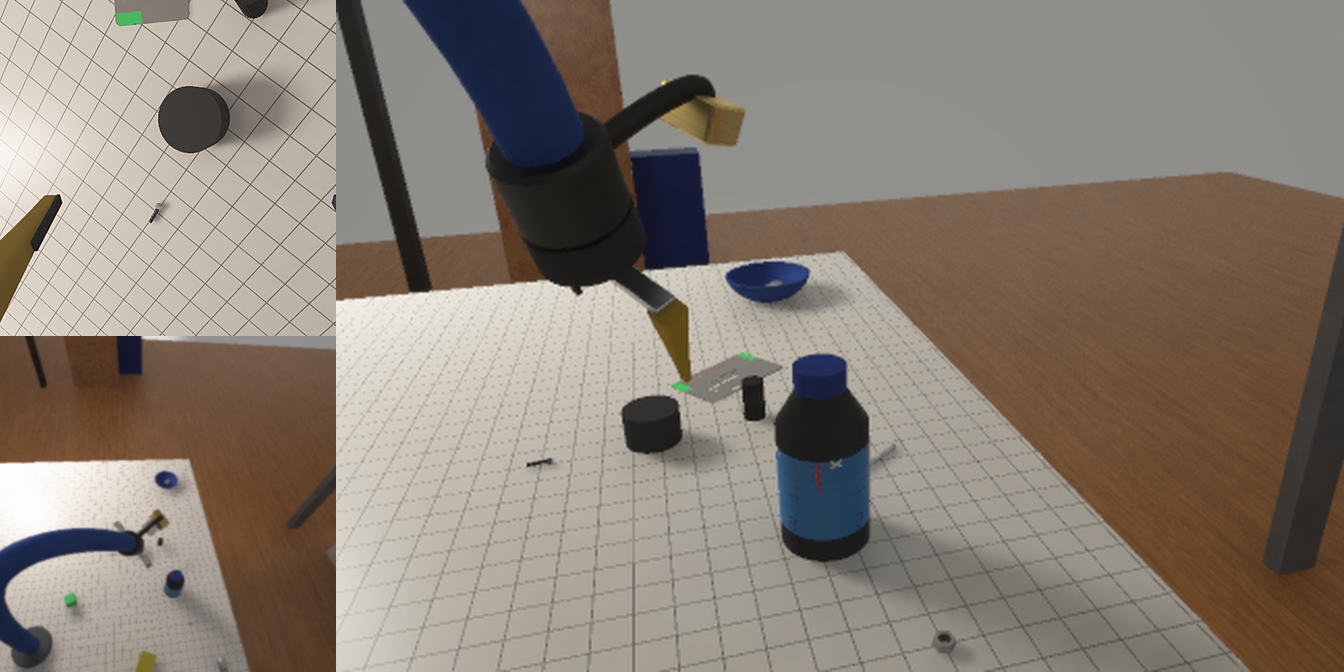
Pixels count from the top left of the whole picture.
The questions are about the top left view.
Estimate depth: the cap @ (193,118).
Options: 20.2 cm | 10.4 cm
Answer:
20.2 cm
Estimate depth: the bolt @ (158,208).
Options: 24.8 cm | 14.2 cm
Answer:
24.8 cm
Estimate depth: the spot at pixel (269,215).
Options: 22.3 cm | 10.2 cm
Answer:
22.3 cm
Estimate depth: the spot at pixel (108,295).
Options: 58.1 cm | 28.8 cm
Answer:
28.8 cm
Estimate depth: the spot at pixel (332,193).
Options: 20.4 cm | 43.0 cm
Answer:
20.4 cm
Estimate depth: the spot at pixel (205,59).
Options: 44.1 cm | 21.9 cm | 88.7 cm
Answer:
21.9 cm
